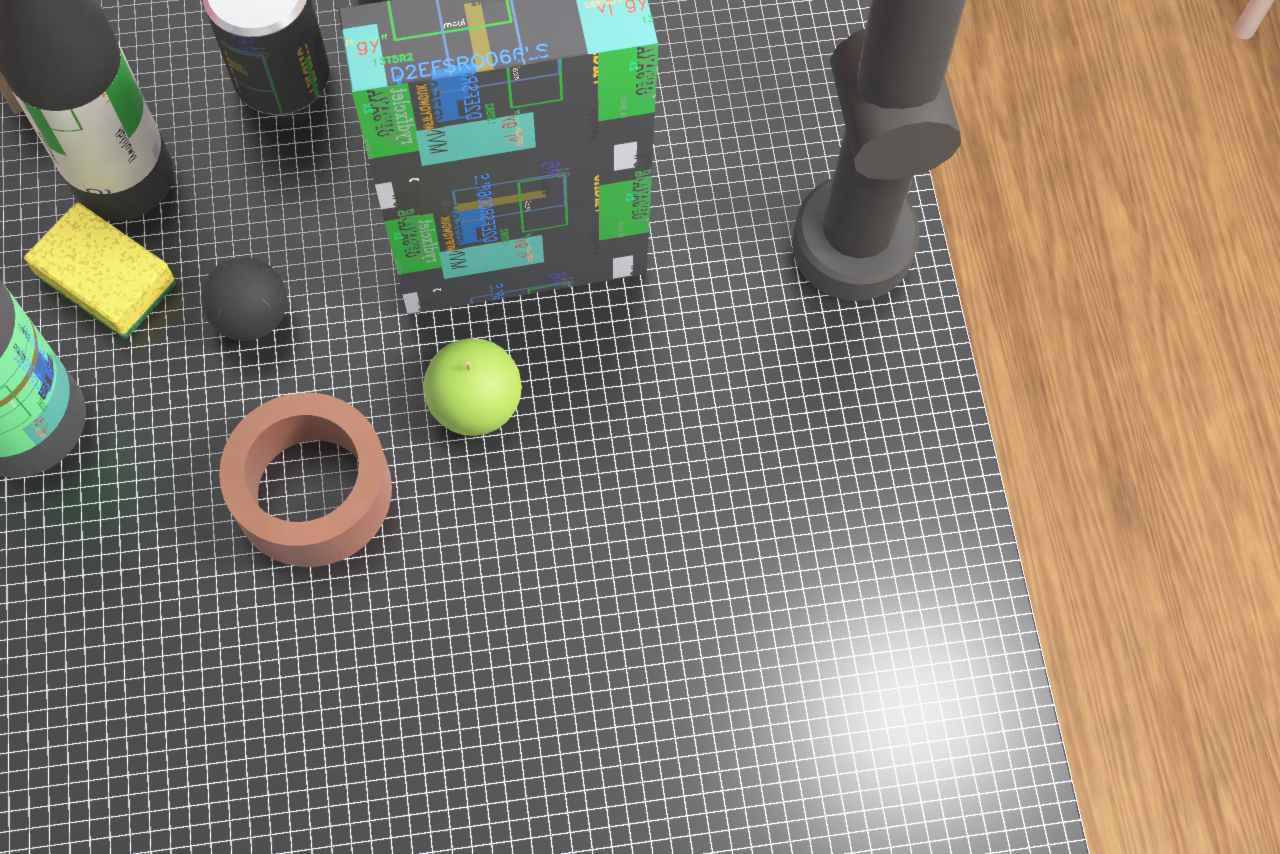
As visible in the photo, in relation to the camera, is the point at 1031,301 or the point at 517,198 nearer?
the point at 517,198

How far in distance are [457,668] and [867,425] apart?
0.333 m

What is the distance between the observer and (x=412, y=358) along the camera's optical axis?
1223 millimetres

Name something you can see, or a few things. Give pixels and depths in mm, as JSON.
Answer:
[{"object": "box", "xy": [506, 141], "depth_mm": 1043}]

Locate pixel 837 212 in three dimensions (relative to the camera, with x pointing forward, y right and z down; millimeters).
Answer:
(1180, 136, -148)

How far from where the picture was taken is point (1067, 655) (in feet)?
6.710

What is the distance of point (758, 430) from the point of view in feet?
3.961

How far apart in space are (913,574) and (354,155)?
1.691ft

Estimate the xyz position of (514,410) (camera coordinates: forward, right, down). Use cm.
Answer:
(117.9, -8.6, -1.1)

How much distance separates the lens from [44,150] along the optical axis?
1.279 m

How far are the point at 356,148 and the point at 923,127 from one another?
1.502ft

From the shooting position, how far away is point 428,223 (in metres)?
1.117

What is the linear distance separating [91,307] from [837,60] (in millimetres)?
545

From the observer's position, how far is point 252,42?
3.941 ft

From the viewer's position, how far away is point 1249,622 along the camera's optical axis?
6.773 ft

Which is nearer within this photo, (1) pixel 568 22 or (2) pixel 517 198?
(1) pixel 568 22

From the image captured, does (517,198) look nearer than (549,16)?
No

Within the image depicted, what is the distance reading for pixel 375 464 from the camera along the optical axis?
44.94 inches
